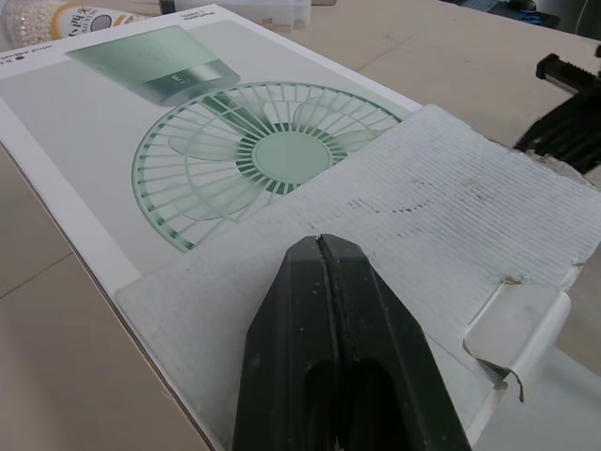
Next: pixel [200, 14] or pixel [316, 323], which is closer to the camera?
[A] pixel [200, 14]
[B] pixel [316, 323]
B
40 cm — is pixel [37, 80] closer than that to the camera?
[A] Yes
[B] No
A
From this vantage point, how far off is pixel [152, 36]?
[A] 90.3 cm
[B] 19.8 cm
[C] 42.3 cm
B
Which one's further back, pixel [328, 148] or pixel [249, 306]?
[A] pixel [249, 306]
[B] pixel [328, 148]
B
